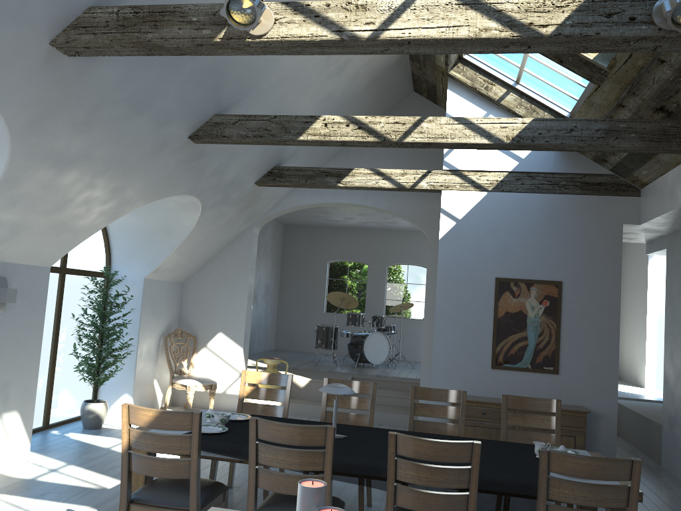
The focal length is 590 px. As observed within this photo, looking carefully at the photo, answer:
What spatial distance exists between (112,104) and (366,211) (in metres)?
7.10

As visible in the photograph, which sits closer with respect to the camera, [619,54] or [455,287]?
[619,54]

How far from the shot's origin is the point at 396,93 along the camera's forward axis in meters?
8.13

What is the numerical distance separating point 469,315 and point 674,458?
278 centimetres

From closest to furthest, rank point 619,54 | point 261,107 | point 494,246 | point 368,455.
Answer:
point 368,455 < point 619,54 < point 261,107 < point 494,246

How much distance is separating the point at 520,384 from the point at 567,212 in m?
2.04

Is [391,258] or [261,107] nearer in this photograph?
[261,107]

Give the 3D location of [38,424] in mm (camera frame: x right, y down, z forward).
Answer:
(-3383, 1894, 6601)

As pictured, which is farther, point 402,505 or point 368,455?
point 368,455

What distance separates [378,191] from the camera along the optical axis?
333 inches

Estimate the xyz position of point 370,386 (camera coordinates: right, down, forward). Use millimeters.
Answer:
(252, 1118, 5019)

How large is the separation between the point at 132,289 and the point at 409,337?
7153mm

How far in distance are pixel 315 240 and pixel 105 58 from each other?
9972 mm

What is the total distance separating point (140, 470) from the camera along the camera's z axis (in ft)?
10.7

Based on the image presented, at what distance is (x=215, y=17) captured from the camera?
11.2 ft

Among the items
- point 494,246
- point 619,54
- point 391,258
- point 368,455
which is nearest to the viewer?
point 368,455

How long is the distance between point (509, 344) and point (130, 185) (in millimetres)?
4416

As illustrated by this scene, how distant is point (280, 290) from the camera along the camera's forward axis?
1391cm

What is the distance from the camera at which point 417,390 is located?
4952 mm

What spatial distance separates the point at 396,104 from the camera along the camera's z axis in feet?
27.9

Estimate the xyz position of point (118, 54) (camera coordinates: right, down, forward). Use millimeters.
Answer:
(-1390, -1257, 3684)

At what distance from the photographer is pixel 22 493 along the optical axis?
4613 mm

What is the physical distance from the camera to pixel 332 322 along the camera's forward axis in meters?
13.6
